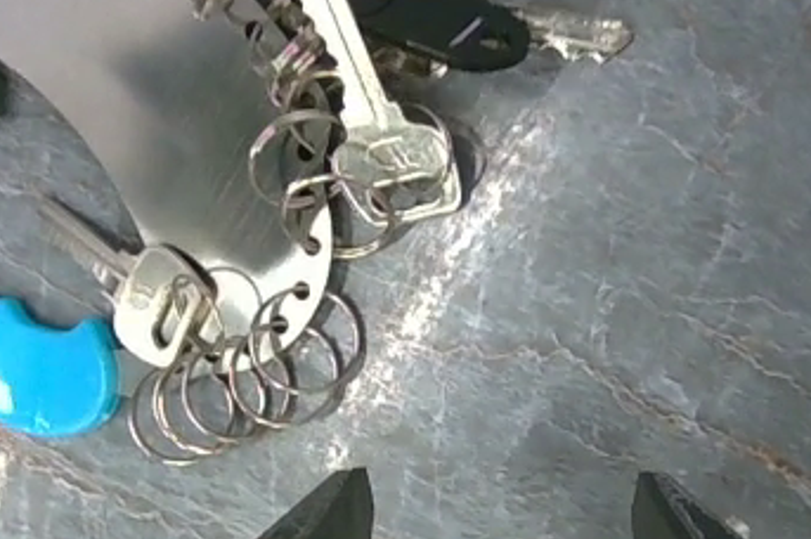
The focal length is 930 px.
teleop check: sideways distance from claw to the silver key at (353, 79)? Use centimeters.
2.7 left

Q: lateral offset of the black key at (448, 24) from the end effector's fingertips. Use centimeters.
1.0 left

